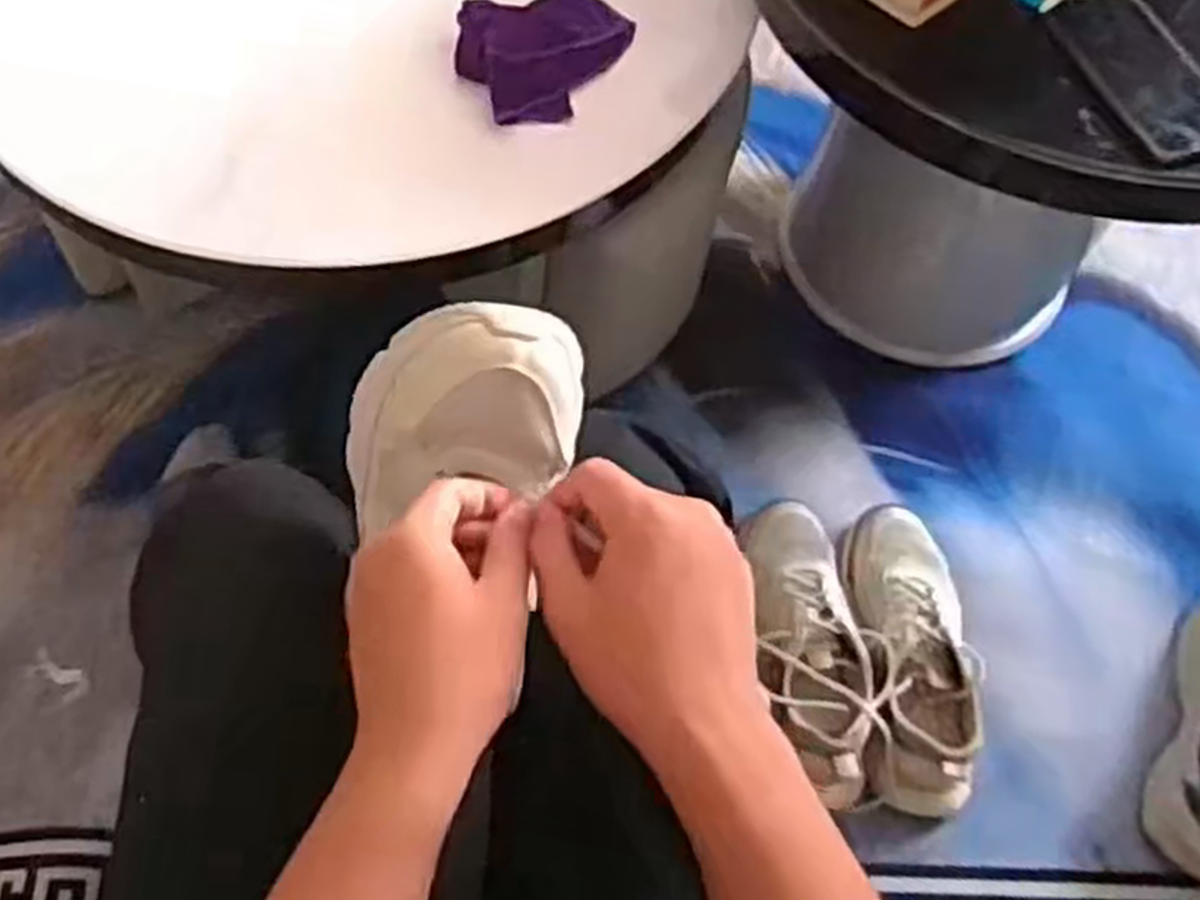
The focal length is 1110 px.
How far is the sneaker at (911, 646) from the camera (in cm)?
106.5
